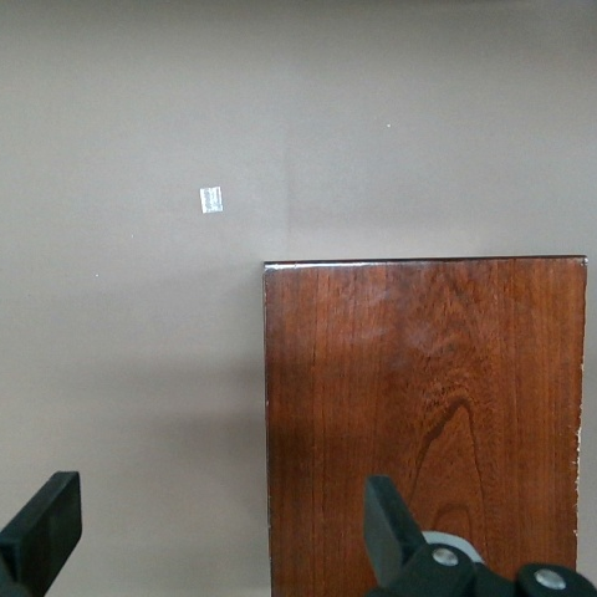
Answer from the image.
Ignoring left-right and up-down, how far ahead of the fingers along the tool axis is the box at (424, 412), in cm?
22.1 centimetres
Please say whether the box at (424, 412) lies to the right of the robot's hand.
yes
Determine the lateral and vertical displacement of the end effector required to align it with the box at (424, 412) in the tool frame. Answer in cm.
14.8 centimetres right, then 4.5 centimetres down
